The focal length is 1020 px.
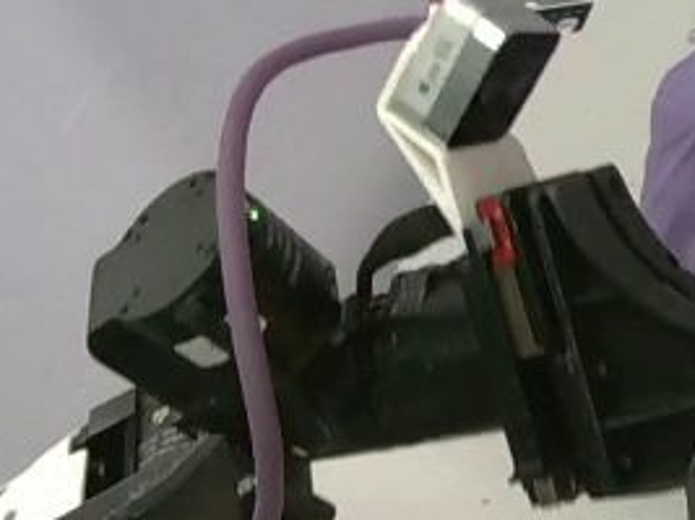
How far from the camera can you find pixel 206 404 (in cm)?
34.2

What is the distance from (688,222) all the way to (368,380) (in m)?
0.205

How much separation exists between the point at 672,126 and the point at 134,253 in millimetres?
267

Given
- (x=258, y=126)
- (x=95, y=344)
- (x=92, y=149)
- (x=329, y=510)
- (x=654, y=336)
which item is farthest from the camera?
(x=258, y=126)

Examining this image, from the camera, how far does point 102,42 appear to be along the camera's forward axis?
0.916 metres

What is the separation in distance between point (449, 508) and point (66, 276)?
38.3 centimetres

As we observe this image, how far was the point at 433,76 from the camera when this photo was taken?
30.0 centimetres

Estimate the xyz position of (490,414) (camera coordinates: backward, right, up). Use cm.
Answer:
(-32.0, 4.6, -4.9)

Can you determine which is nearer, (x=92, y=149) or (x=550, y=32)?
(x=550, y=32)

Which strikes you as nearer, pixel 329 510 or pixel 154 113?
pixel 329 510

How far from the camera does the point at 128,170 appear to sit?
937mm

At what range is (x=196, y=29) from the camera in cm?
95.7

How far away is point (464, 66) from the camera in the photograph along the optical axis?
0.294 m

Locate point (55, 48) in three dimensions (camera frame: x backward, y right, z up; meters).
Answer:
(-0.896, -0.234, 0.172)

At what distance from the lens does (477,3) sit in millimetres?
297

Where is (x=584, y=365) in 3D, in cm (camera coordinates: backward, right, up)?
(-30.0, 7.1, -3.2)

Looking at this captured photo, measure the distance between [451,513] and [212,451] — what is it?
0.706 meters

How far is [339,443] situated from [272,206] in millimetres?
669

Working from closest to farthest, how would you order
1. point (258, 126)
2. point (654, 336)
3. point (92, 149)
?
1. point (654, 336)
2. point (92, 149)
3. point (258, 126)

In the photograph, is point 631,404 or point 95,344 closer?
point 631,404

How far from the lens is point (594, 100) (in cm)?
92.5

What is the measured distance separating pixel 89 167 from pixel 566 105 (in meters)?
0.428

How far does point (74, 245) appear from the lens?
0.917 meters
